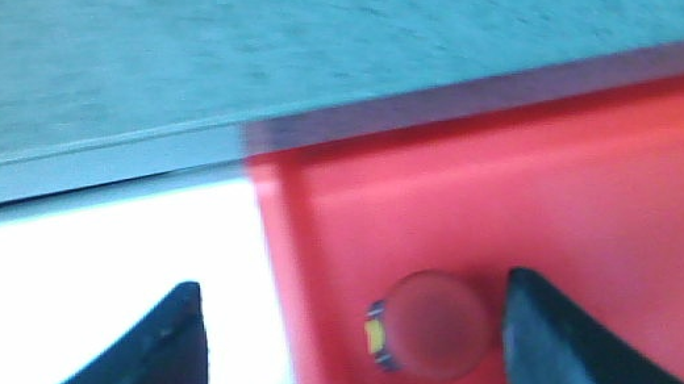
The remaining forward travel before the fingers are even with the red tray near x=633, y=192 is 18.0 centimetres.
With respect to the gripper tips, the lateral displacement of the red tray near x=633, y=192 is 13.3 centimetres to the right.
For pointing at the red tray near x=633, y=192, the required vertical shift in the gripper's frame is down.
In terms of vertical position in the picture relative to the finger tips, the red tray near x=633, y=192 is further up.
